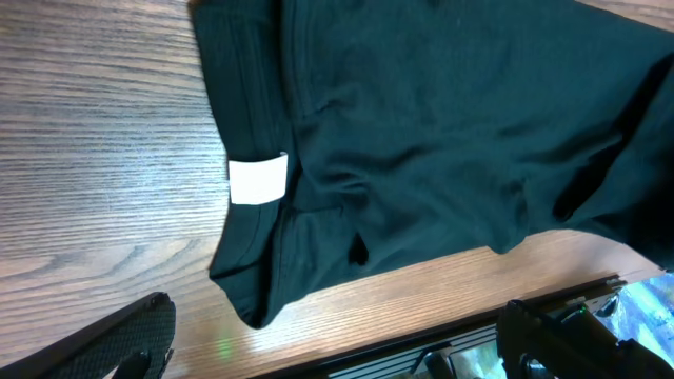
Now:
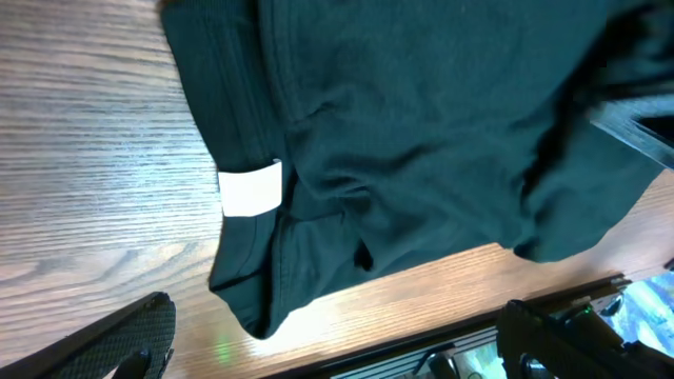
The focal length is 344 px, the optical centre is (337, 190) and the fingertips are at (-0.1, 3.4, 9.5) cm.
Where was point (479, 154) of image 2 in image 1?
[469, 158]
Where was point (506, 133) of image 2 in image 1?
[494, 139]
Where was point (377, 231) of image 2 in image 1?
[373, 226]
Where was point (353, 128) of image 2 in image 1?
[356, 126]
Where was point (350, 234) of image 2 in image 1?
[347, 228]
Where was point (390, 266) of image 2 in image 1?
[384, 263]
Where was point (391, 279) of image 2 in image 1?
[385, 277]
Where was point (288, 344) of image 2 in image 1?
[287, 341]
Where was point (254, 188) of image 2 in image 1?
[261, 177]
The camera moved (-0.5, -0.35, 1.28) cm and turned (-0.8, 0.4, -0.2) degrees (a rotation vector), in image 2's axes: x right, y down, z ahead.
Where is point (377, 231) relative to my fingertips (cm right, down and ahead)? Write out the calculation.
Match in image 1: (373, 226)
Lens distortion: small, but the point shifts too little to triangulate reliably
Depth ≈ 21.3 cm
Right of the camera = (x − centre x) × depth ÷ focal length = (377 − 337) × 21.3 ÷ 344 = 2.5 cm
Down from the camera = (y − centre y) × depth ÷ focal length = (231 − 190) × 21.3 ÷ 344 = 2.5 cm
From the fingertips = (right, down, depth) − fingertips = (2.5, 2.5, 21.3) − (-0.1, 3.4, 9.5) = (2.6, -0.9, 11.8) cm
Would the fingertips close on that exact spot? no
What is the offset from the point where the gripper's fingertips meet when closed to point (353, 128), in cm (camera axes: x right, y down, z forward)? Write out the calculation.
Match in image 1: (356, 126)
Lens distortion: small
With the camera's turn undone = (356, 126) rotated by (0.8, -0.4, 0.2) degrees = (354, 121)
Parallax in y = 121 − 128 = -7 px, too small to triangulate
Depth ≈ 17.9 cm
Right of the camera = (x − centre x) × depth ÷ focal length = (353 − 337) × 17.9 ÷ 344 = 0.8 cm
Down from the camera = (y − centre y) × depth ÷ focal length = (128 − 190) × 17.9 ÷ 344 = -3.2 cm
From the fingertips = (right, down, depth) − fingertips = (0.8, -3.2, 17.9) − (-0.1, 3.4, 9.5) = (0.9, -6.6, 8.4) cm
Would the fingertips close on that exact spot? no
